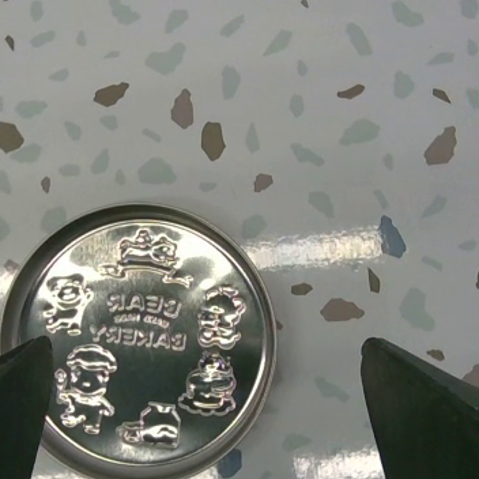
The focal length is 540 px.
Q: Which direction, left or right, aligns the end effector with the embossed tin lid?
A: Left.
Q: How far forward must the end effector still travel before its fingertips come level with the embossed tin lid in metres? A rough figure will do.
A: Approximately 0.08m.
